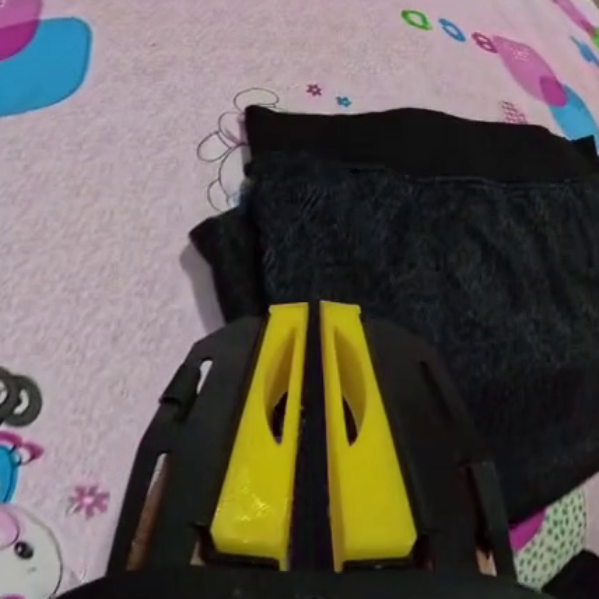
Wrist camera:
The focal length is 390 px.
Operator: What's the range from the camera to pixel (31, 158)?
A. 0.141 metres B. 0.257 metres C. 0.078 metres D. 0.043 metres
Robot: B. 0.257 metres
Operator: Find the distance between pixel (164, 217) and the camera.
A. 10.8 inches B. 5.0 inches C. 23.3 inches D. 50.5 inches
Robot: A. 10.8 inches
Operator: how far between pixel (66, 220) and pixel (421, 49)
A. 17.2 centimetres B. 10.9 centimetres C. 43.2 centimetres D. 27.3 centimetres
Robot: C. 43.2 centimetres
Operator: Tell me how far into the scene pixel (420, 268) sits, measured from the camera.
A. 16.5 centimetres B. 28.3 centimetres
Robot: B. 28.3 centimetres
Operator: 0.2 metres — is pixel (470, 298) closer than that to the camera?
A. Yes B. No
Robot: B. No
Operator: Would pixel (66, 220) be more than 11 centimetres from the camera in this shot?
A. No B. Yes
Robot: B. Yes
